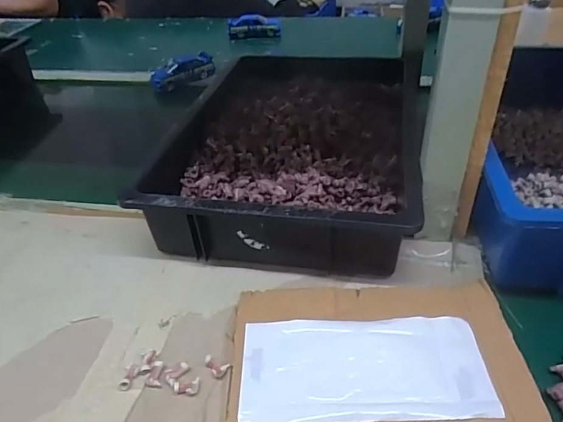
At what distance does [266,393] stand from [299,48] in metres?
0.94

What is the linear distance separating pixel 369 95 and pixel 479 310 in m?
0.41

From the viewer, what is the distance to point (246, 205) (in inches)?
18.00

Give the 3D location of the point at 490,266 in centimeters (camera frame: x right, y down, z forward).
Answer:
(22.9, 6.1, 49.4)

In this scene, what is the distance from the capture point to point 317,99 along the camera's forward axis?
27.11 inches

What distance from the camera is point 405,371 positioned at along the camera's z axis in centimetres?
40.1

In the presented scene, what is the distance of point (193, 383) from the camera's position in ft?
1.32

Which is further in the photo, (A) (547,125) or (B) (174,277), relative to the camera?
(A) (547,125)

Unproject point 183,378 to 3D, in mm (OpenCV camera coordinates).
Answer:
(-89, 153, 416)

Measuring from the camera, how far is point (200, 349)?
1.429 ft

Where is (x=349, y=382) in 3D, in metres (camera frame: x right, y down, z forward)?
(0.060, 0.150, 0.397)

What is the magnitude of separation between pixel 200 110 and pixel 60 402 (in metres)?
0.39

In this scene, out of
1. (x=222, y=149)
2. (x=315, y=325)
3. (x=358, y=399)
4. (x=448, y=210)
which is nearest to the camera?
(x=358, y=399)

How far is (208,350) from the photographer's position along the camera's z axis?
0.43 meters

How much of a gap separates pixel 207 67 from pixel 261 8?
58.1 cm

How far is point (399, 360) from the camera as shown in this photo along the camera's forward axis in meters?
0.41

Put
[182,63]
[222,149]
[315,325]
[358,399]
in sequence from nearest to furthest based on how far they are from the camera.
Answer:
[358,399]
[315,325]
[222,149]
[182,63]

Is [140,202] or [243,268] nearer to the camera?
[140,202]

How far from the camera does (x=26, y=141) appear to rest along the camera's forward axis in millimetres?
892

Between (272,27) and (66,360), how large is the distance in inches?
36.24

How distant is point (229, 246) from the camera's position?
0.51m

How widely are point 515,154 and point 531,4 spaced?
45.6 cm

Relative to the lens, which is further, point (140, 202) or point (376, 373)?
point (140, 202)
